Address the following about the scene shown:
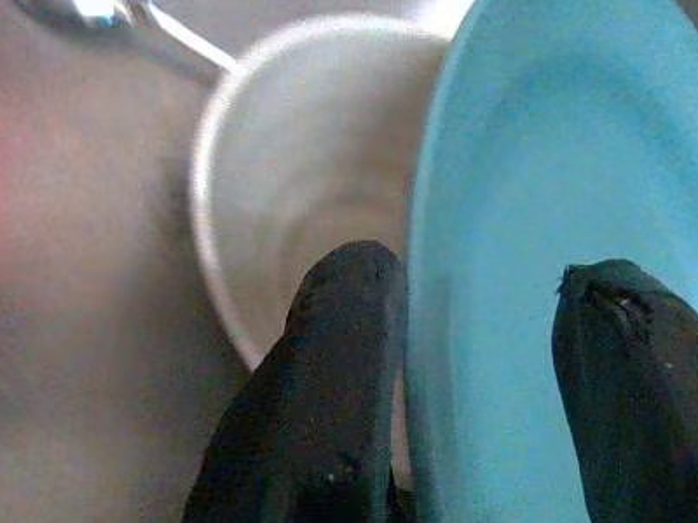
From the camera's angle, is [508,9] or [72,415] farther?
[72,415]

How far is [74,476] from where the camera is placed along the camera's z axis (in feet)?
0.604

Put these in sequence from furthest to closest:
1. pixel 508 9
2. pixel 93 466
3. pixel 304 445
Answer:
pixel 93 466 > pixel 508 9 > pixel 304 445

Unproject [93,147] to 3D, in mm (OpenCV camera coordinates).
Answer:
(-76, -34, 220)

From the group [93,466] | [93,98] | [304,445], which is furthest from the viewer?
[93,98]

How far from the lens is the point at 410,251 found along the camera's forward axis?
0.107m

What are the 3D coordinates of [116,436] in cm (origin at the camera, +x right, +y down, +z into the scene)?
(-6.0, 4.5, 19.3)

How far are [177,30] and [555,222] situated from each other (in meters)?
0.146

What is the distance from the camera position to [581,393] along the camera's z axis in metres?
0.088

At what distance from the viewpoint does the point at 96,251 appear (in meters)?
0.210

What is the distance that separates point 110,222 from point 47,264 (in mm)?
21

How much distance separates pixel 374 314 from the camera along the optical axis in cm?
7.9

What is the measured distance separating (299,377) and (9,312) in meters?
0.147

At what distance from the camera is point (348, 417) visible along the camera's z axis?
0.220 ft

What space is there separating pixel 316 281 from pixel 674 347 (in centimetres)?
4.1

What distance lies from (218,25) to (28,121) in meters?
0.074

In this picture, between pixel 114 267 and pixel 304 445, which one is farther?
pixel 114 267

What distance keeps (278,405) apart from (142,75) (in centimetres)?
19.0

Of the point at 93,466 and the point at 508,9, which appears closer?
the point at 508,9

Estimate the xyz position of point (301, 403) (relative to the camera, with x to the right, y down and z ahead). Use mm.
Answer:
(-4, 14, 69)

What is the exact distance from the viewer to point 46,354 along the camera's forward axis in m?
0.193

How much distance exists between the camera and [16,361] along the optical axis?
189 mm

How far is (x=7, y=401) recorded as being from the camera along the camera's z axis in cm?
18.4
